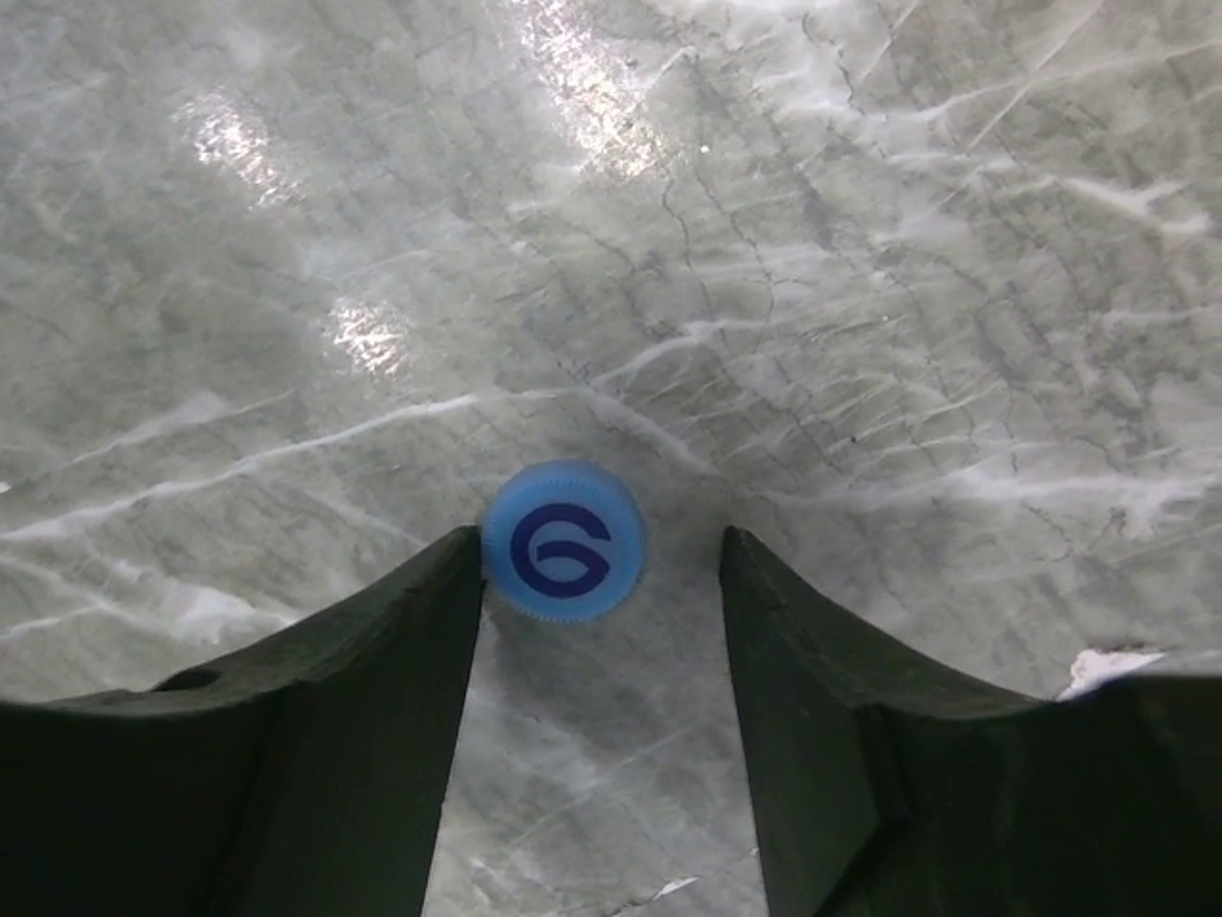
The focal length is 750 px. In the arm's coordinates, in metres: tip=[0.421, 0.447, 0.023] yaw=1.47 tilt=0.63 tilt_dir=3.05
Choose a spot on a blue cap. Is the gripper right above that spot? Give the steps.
Blue cap: pixel (562, 541)
Spot straight below the gripper: (598, 547)
Error right in the picture ≈ -0.007 m
Error up in the picture ≈ 0.003 m
Picture right, in the arm's axes = (cos(yaw), sin(yaw)) = (cos(1.47), sin(1.47)) = (0.101, 0.995)
Picture up, in the arm's axes = (-sin(yaw), cos(yaw)) = (-0.995, 0.101)
Move = error right * picture right + error up * picture up = -0.007 * (0.101, 0.995) + 0.003 * (-0.995, 0.101) = (-0.004, -0.007) m
Goal = tip + move = (0.421, 0.447) + (-0.004, -0.007) = (0.417, 0.440) m
Distance to move = sqrt((-0.004)^2 + (-0.007)^2) = 0.008 m
Lined up (within 0.02 m)? 0.008 < 0.02, so yes
